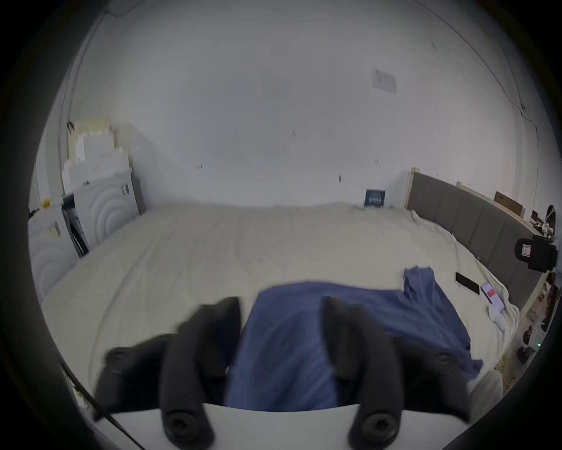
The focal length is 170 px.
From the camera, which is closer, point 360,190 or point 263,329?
point 263,329

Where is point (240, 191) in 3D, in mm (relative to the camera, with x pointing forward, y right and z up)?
(1111, -283, 234)

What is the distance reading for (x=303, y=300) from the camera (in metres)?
0.394

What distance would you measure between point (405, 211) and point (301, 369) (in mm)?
1187

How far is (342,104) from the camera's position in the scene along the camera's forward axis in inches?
33.64

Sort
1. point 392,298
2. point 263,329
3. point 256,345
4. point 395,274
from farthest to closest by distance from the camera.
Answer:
point 395,274
point 392,298
point 263,329
point 256,345

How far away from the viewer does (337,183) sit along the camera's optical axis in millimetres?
1093

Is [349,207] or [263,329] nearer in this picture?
[263,329]

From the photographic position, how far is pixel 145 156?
0.962 metres

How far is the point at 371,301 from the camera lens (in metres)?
0.383

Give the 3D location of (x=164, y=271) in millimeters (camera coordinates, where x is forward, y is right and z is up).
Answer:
(459, -395, -157)

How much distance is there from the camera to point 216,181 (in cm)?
107.7

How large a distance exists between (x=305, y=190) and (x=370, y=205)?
53.1 cm

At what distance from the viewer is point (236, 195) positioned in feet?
3.679

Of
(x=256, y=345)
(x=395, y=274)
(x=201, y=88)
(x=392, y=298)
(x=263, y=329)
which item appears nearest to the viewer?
(x=256, y=345)

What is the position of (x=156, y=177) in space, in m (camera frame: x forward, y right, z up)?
(1.043, -0.995, 0.386)

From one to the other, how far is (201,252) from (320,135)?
37.72 inches

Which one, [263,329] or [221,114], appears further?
[221,114]

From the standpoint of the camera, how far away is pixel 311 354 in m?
0.266

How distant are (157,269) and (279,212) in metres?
0.688

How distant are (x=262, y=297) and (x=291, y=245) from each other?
10.99 inches

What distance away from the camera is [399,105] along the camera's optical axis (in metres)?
0.809

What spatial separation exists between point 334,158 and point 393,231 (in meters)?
0.605
